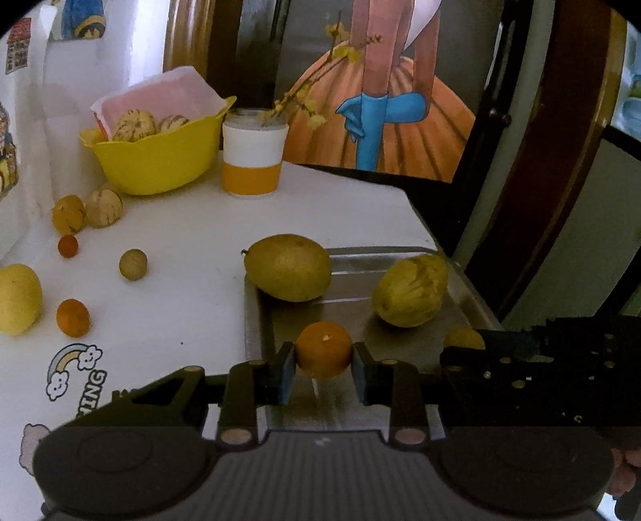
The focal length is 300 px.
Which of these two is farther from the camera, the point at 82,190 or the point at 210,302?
the point at 82,190

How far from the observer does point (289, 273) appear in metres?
0.208

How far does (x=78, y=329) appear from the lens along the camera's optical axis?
16.2 cm

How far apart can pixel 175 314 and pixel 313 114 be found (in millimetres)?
230

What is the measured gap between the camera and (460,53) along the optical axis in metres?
0.582

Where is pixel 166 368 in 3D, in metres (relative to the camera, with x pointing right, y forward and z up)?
(-0.105, 0.173, -0.061)

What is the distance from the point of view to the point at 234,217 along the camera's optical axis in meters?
0.325

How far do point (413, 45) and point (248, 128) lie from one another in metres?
0.580

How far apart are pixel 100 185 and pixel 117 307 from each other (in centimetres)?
27.4

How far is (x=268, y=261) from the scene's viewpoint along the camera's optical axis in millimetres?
207

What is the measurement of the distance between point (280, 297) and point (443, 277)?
12.4cm

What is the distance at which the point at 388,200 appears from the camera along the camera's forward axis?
435 mm

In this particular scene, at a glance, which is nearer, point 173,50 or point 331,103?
point 173,50

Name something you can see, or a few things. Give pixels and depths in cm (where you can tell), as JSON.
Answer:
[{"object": "small brownish ball", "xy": [133, 263], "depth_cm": 21.5}, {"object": "yellow bowl", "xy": [160, 160], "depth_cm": 28.1}, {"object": "white table", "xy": [192, 224], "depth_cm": 30.1}, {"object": "yellow-brown fruit", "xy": [69, 213]}, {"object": "orange fruit", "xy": [323, 348], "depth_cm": 13.9}, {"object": "tiny red-orange ball", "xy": [67, 245]}]

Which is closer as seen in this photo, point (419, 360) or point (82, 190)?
point (419, 360)

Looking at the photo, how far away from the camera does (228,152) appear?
0.325 m

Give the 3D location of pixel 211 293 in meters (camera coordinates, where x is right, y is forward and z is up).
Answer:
(-0.092, 0.233, -0.013)

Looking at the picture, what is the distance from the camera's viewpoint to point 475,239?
96.8 centimetres
